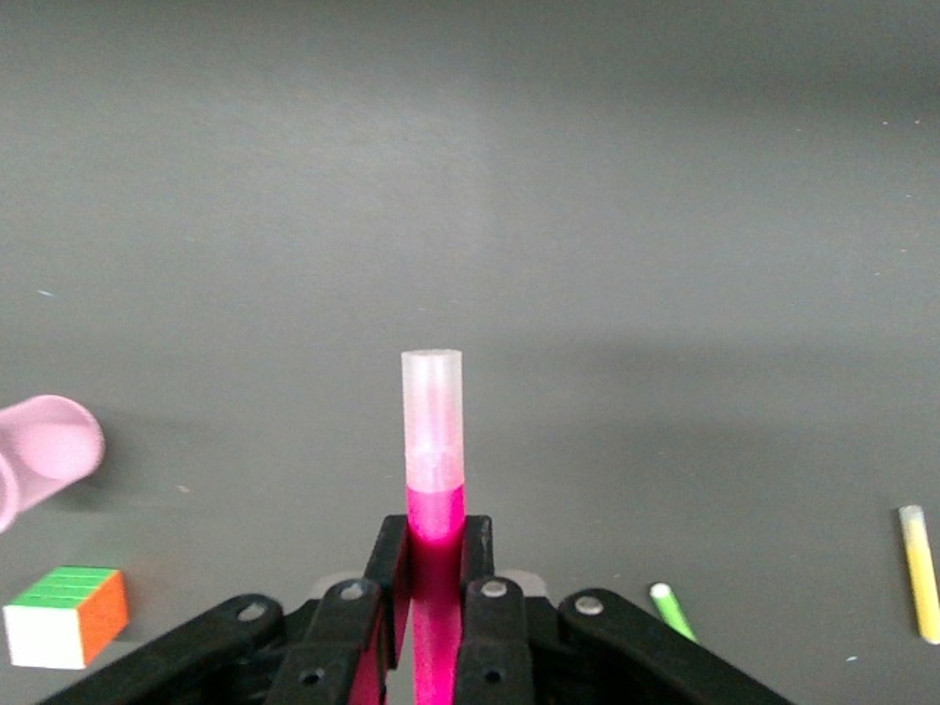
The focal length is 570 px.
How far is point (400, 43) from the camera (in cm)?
42.3
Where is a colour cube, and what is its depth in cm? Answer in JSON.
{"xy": [66, 616], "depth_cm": 48.4}
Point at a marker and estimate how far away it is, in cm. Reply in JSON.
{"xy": [434, 428], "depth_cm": 14.3}
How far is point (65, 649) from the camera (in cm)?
49.0
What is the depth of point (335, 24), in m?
0.422
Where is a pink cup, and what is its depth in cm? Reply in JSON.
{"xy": [49, 450], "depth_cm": 45.3}
